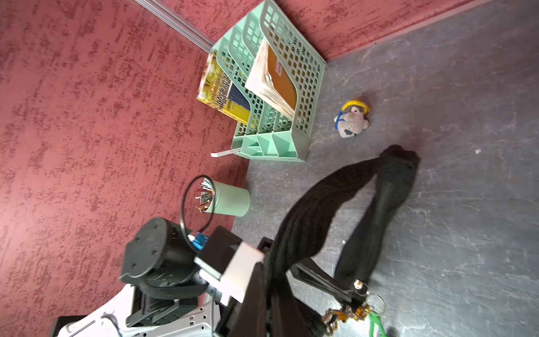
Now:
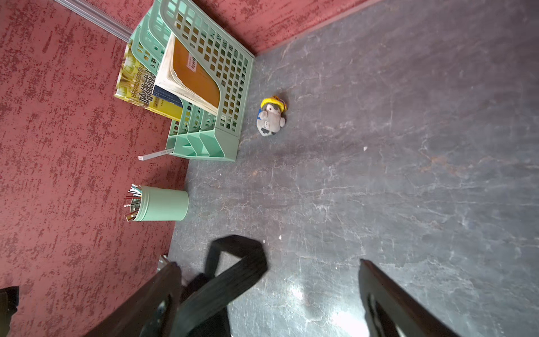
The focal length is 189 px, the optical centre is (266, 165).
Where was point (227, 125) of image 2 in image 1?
[301, 127]
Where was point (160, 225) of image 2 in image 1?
[220, 219]
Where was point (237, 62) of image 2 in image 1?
[311, 68]
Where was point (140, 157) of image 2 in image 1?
[213, 154]
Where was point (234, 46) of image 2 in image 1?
[311, 52]
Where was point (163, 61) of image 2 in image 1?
[255, 65]
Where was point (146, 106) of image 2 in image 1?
[221, 108]
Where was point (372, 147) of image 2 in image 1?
[488, 150]
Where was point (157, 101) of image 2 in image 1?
[230, 104]
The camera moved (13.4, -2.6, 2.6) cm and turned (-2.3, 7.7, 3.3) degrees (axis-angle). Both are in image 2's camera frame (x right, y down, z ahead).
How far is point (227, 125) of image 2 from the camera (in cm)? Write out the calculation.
In image 1: (301, 127)
Lens distortion: small
With the camera's turn undone = (301, 127) rotated by (2.3, -7.7, -3.3) degrees = (273, 118)
Shift in x = 273 - 227 = 46 px
Pixels from centre = 273 - 266 = 7 px
Depth = (focal length × move right - pixels from centre × move ahead) / shift = (189 × 13.4 - 7 × 2.6) / 46 = (2532.6 - 18.2) / 46 = 2514.4 / 46 = 54.7 cm
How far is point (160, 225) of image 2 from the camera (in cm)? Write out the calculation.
In image 1: (220, 219)
Lens distortion: small
With the camera's turn undone = (220, 219) rotated by (2.3, -7.7, -3.3) degrees = (196, 216)
Shift in x = 196 - 160 = 36 px
Pixels from centre = 196 - 266 = -70 px
Depth = (focal length × move right - pixels from centre × move ahead) / shift = (189 × 13.4 - (-70) × 2.6) / 36 = (2532.6 - (-182)) / 36 = 2714.6 / 36 = 75.4 cm
